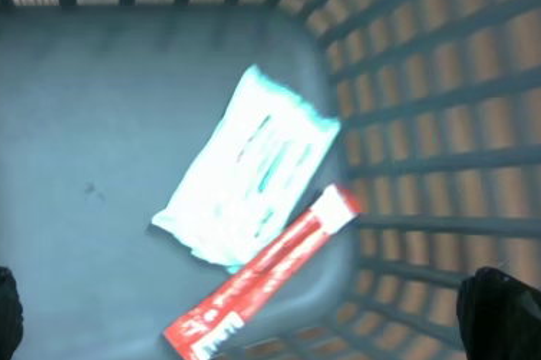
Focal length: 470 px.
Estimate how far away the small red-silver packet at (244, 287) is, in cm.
30.4
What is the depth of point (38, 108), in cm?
28.2
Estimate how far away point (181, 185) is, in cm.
29.9
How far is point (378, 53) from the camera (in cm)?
30.6
